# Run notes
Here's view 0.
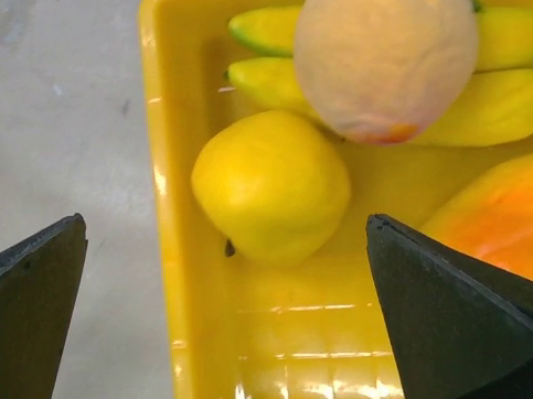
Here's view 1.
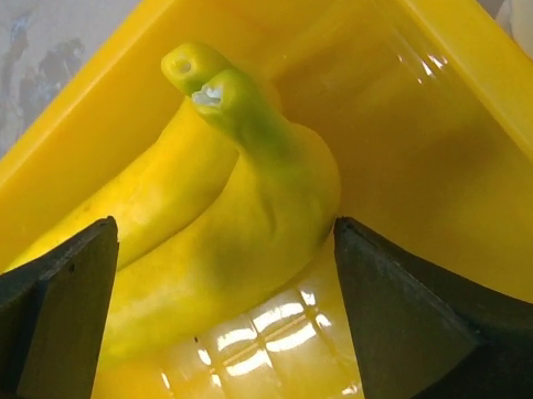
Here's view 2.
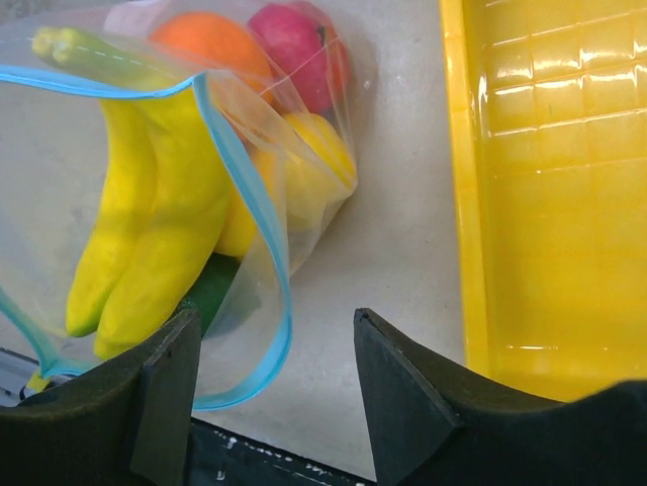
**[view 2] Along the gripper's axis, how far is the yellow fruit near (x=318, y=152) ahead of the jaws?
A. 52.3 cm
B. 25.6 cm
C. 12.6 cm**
C

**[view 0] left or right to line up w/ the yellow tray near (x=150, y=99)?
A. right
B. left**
B

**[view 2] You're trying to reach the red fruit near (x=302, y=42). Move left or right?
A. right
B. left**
A

